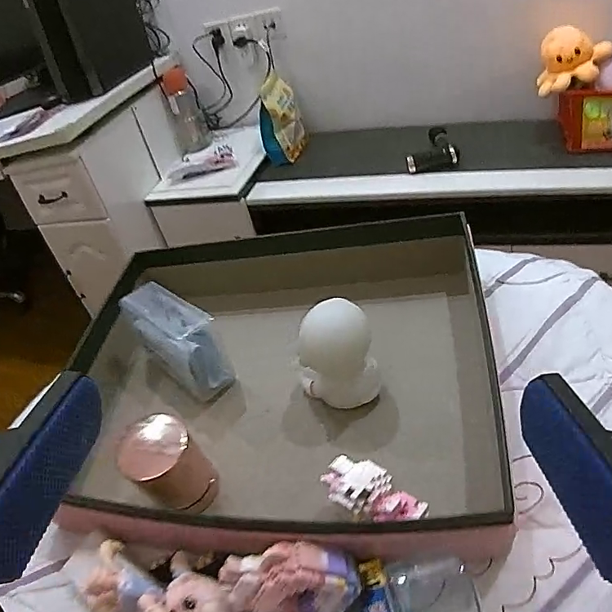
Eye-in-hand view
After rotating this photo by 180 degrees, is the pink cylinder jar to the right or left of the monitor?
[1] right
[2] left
2
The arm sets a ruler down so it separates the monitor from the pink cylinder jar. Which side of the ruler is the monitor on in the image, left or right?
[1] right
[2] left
2
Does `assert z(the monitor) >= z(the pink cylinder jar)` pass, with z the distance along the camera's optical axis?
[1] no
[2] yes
2
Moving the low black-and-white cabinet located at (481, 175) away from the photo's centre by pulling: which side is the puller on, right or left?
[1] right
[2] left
1
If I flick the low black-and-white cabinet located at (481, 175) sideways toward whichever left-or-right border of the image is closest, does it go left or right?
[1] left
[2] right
2
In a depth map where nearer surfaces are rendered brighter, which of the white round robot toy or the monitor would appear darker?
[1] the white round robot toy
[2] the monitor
2
